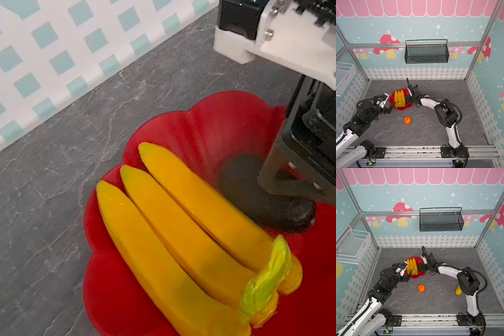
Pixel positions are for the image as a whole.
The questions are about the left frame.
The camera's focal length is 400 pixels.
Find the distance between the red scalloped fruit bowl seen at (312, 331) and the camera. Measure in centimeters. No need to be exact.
30 centimeters or so.
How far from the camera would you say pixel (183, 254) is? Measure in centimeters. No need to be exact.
I'd say 36 centimeters.
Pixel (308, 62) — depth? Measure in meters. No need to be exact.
Roughly 0.24 meters.
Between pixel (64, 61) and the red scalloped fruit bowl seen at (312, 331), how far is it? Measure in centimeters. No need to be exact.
Around 46 centimeters.
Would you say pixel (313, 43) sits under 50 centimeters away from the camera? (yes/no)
yes
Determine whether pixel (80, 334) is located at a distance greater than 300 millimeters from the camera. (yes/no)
yes
